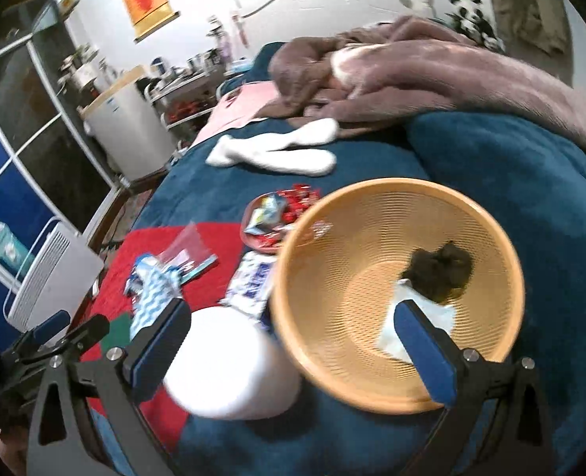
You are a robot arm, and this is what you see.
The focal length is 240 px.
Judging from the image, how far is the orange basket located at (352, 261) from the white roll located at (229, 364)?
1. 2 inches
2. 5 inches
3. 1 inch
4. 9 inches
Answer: 4
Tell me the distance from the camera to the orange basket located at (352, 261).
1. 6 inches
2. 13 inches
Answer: 2
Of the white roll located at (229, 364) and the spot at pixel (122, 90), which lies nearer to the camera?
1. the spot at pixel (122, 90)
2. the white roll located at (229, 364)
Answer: 2
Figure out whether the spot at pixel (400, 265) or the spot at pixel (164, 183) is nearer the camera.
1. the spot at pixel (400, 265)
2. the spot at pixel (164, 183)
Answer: 1
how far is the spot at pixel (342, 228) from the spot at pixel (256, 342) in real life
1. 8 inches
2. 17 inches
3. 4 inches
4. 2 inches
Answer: 1
